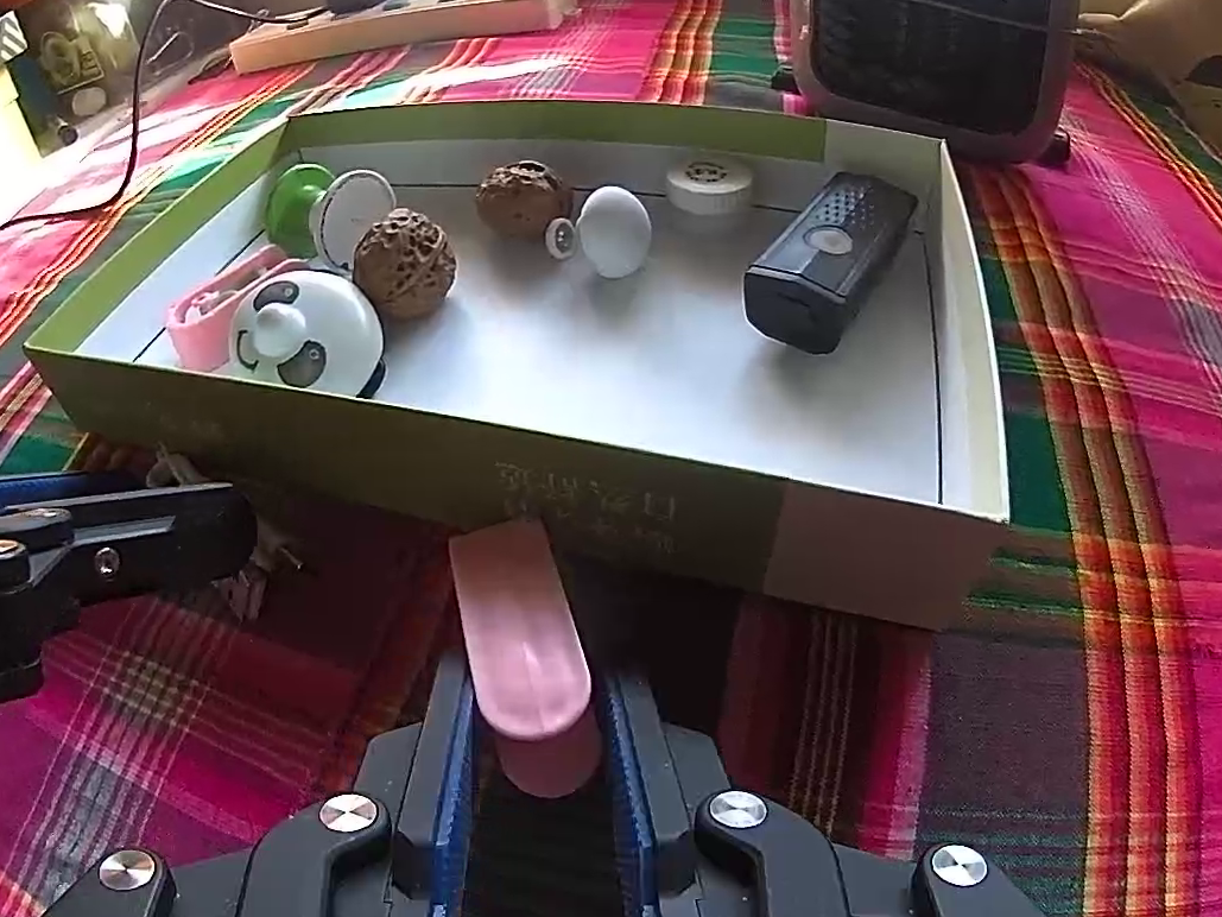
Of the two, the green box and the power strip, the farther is the power strip.
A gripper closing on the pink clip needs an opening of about 18 mm.
